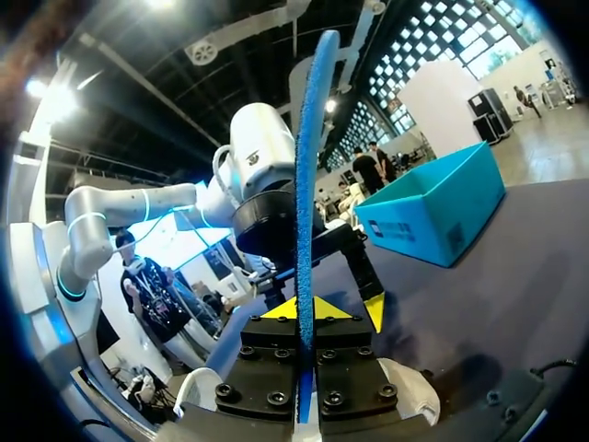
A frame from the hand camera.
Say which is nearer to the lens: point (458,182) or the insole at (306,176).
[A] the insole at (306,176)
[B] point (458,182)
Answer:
A
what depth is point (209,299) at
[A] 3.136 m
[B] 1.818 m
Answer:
A
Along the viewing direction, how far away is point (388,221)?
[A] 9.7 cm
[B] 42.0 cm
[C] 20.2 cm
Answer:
B
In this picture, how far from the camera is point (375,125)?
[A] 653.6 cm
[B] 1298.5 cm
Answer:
A
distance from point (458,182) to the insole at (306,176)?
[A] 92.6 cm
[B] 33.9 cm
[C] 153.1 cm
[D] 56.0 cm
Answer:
B
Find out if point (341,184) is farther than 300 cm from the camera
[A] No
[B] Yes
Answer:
B
